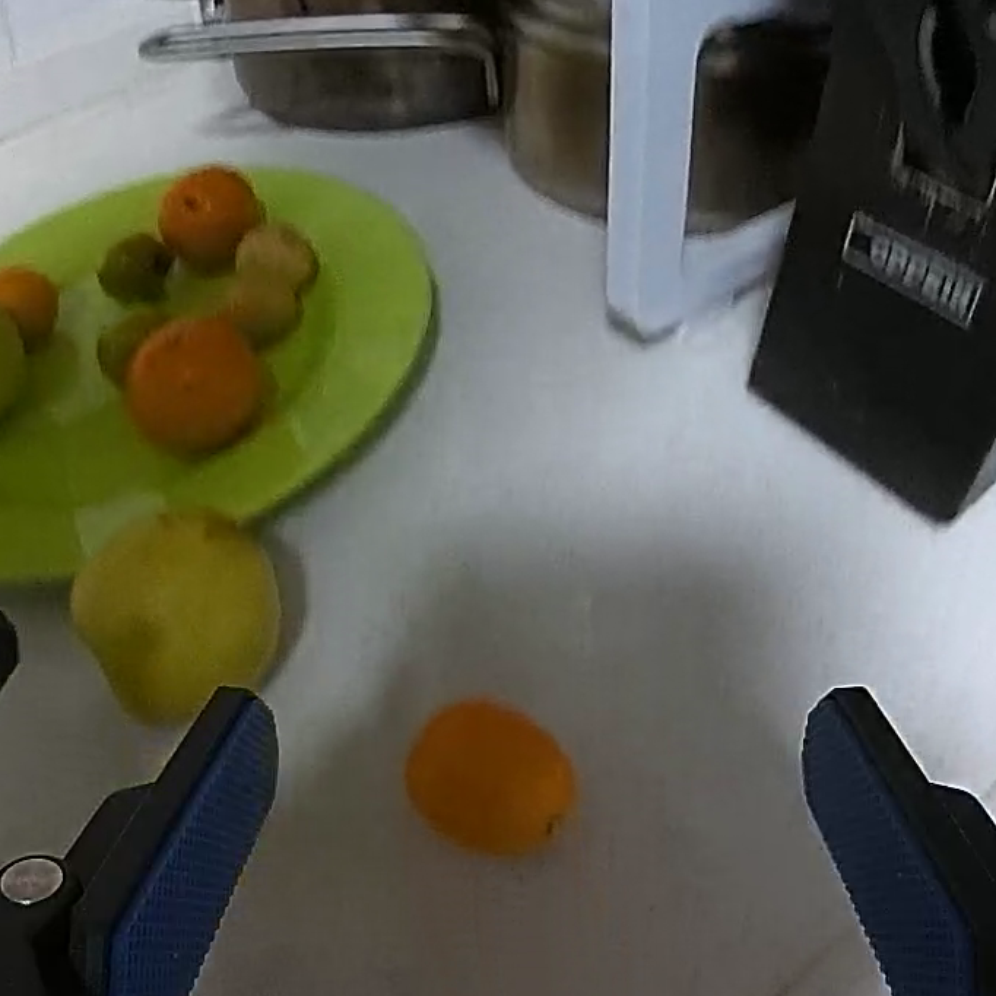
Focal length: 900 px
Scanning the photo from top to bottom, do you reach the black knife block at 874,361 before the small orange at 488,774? yes
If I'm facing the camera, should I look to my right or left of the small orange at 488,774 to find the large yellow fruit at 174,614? right
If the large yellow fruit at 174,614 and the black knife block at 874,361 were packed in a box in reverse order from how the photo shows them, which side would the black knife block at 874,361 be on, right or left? left
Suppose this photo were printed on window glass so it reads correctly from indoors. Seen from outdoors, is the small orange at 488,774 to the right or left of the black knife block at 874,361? right
